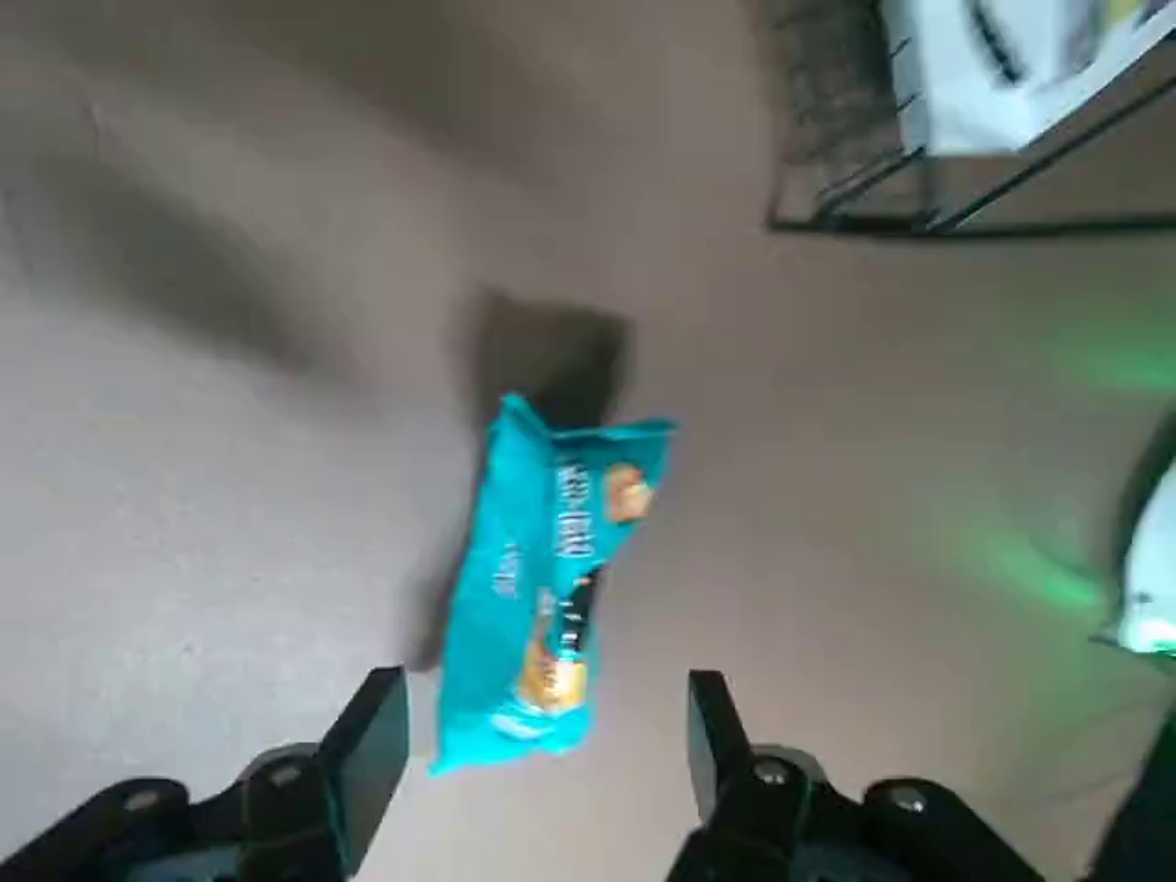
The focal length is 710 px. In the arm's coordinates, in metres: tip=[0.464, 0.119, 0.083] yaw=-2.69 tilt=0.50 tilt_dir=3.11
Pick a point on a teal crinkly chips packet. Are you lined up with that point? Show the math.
Teal crinkly chips packet: pixel (548, 581)
Spot straight below the gripper: (456, 549)
Gap right in the picture ≈ 0.015 m
Gap up in the picture ≈ 0.005 m, ignoring height (the point only appears below the landing spot because of the viewpoint)
Picture right, in the arm's axes = (cos(yaw), sin(yaw)) = (cos(-2.69), sin(-2.69)) = (-0.900, -0.436)
Picture up, in the arm's axes = (-sin(yaw), cos(yaw)) = (0.436, -0.900)
Move = gap right · picture right + gap up · picture up = 0.015 · (-0.900, -0.436) + 0.005 · (0.436, -0.900) = (-0.011, -0.011) m
Goal = tip + move = (0.464, 0.119) + (-0.011, -0.011) = (0.453, 0.108) m
Distance to move = √((-0.011)² + (-0.011)²) = 0.016 m
Lined up (within 0.02 m)? 0.016 < 0.02, so yes
